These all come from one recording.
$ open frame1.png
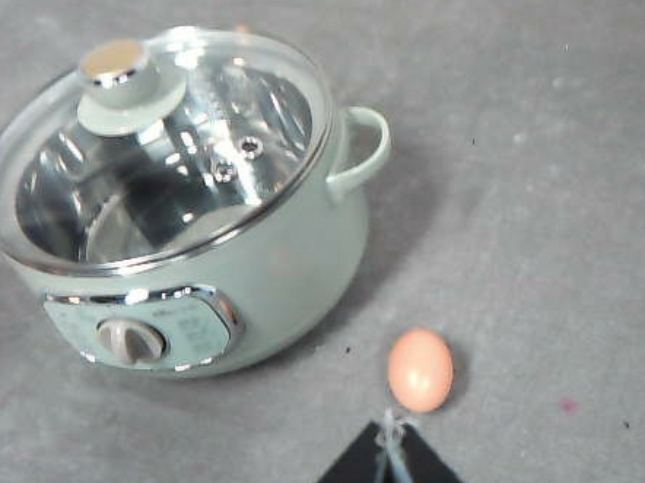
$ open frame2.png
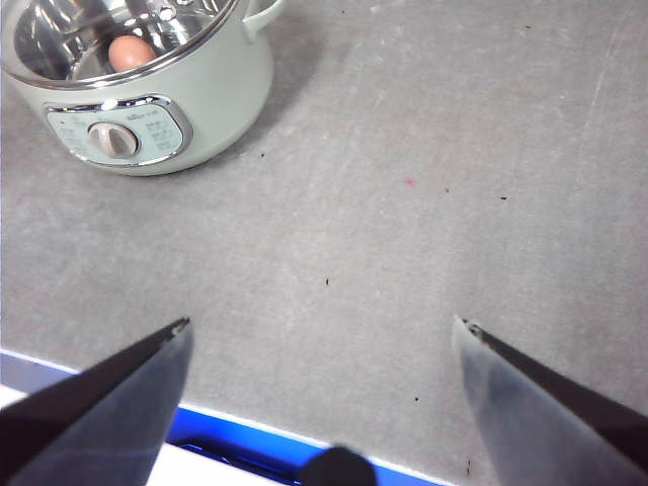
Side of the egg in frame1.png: right.
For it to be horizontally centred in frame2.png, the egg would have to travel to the right.
